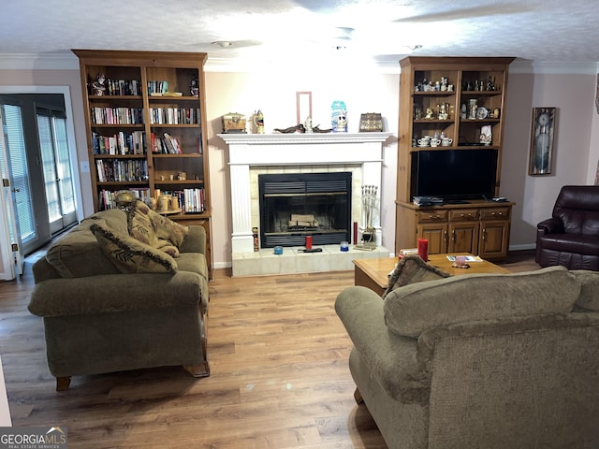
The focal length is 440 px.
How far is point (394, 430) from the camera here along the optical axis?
1779 millimetres

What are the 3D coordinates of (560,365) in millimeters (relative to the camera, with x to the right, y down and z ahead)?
(968, 523, 1627)

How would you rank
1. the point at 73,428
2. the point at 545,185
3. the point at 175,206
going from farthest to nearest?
the point at 545,185 → the point at 175,206 → the point at 73,428

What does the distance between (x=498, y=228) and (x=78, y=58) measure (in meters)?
4.96

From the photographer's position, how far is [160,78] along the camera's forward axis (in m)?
4.83

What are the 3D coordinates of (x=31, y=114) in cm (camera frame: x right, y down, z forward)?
(-385, -158, 629)

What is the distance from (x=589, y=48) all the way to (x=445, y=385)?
4509mm

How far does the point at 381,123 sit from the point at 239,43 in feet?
6.29

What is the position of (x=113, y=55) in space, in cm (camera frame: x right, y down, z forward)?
(-187, -170, 441)

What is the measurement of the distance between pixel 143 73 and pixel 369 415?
12.8 feet

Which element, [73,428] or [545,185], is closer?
[73,428]

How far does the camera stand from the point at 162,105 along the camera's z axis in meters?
4.86

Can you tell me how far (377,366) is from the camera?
1624mm

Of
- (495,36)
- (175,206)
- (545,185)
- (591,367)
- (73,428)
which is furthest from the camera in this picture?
(545,185)

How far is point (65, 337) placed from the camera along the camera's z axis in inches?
98.8

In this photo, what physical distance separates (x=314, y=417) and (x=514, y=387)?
1.10 meters

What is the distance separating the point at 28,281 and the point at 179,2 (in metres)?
3.53

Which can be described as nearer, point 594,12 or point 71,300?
point 71,300

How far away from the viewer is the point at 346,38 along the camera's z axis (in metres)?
3.72

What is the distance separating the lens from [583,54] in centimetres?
485

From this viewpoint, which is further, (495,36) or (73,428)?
(495,36)

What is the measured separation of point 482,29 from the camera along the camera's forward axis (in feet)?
12.0

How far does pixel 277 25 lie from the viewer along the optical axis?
3525 mm
